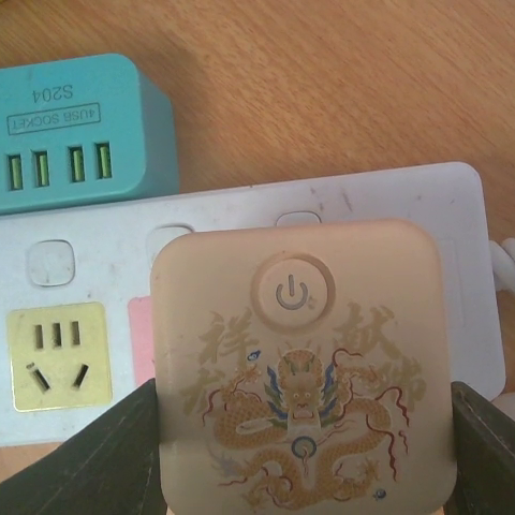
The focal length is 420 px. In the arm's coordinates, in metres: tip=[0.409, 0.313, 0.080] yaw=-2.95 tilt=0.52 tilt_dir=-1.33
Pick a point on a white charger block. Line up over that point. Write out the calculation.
White charger block: at (58, 333)
Spot straight below the gripper: (307, 403)
Offset right in the image: about -0.083 m
Offset up in the image: about 0.011 m
Image right, in the arm's axes = (cos(yaw), sin(yaw)) = (cos(-2.95), sin(-2.95)) = (-0.982, -0.190)
Image up, in the arm's axes = (-sin(yaw), cos(yaw)) = (0.190, -0.982)
Move = offset right * image right + offset up * image up = -0.083 * (-0.982, -0.190) + 0.011 * (0.190, -0.982) = (0.084, 0.005) m
Target = tip + move = (0.409, 0.313) + (0.084, 0.005) = (0.493, 0.318) m
Distance to move = sqrt(0.084^2 + 0.005^2) = 0.084 m
Lined up before the move (within 0.02 m)? 0.084 >= 0.02, so no
